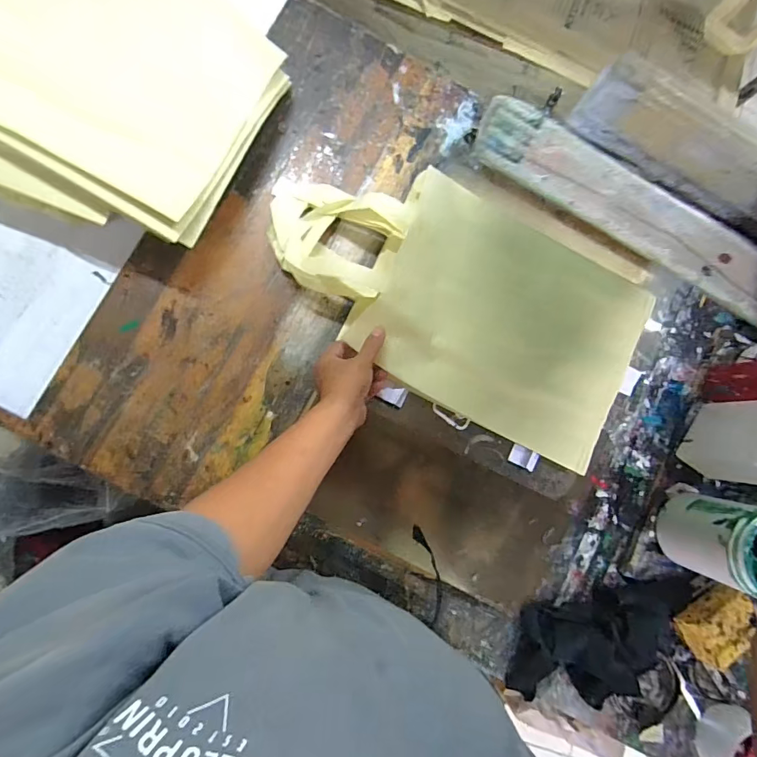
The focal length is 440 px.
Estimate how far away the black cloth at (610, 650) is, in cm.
59.8
